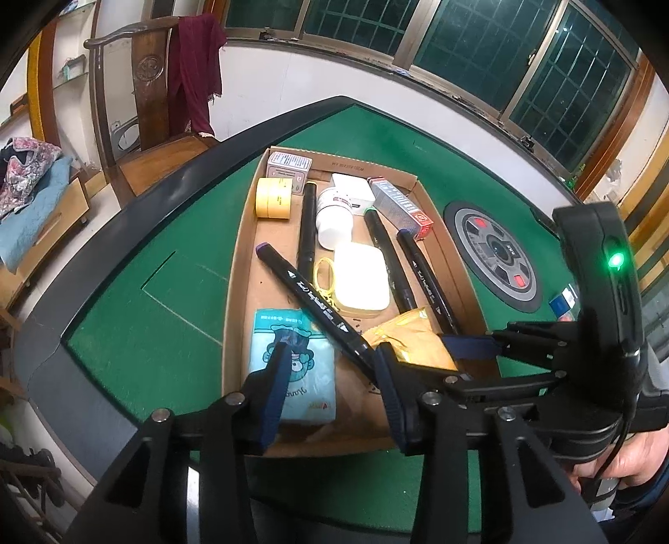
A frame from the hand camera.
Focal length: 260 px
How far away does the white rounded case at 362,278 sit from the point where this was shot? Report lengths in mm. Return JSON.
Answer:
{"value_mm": 204}
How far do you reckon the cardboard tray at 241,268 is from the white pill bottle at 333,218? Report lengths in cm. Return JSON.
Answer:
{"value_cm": 9.1}
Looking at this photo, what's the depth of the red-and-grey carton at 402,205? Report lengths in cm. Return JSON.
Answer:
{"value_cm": 27.8}
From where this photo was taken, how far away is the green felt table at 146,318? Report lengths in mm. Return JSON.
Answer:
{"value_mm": 158}
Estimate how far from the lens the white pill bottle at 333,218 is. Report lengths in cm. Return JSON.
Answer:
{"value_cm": 22.0}
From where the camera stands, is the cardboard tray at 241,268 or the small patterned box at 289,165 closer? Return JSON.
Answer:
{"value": "cardboard tray"}
